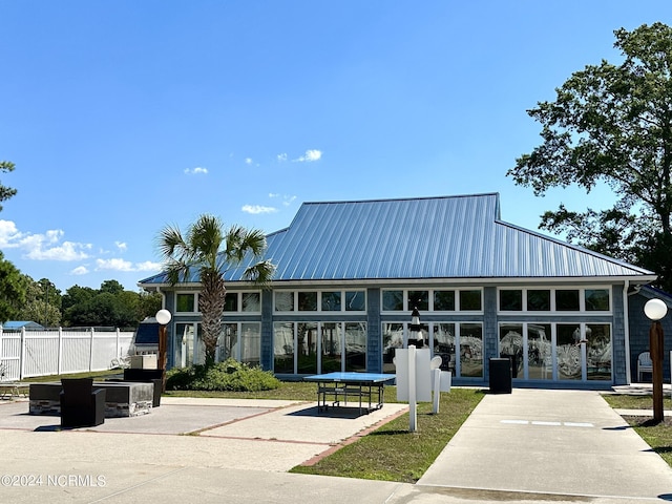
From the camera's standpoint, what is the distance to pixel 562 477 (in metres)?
8.09

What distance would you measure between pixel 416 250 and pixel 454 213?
11.2 ft

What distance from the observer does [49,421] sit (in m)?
13.0

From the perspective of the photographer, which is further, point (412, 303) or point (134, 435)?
point (412, 303)

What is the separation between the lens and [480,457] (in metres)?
9.30

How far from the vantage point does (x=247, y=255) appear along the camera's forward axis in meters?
26.1

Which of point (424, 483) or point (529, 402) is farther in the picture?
point (529, 402)

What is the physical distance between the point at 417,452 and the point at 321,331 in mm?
15095

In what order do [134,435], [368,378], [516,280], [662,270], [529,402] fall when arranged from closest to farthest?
[134,435] → [368,378] → [529,402] → [516,280] → [662,270]

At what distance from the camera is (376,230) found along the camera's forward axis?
27.2m

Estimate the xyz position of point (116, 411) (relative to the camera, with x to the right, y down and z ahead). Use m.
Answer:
(-4.49, 3.25, 13.60)

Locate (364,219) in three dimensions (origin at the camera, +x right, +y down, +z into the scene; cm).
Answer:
(123, -136, 2830)

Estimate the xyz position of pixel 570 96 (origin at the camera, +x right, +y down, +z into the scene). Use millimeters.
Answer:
(12323, -8188, 34969)

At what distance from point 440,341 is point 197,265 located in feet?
28.7

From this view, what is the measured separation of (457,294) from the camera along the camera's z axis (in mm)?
23234

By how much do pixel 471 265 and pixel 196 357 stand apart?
11051 millimetres

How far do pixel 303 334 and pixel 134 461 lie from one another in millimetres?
15985

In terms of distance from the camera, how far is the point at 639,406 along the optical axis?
1600 centimetres

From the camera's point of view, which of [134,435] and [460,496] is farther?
[134,435]

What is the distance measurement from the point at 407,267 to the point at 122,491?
694 inches

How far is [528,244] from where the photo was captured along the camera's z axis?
79.3ft

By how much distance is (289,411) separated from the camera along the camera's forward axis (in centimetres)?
1494

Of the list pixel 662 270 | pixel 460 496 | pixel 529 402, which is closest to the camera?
pixel 460 496
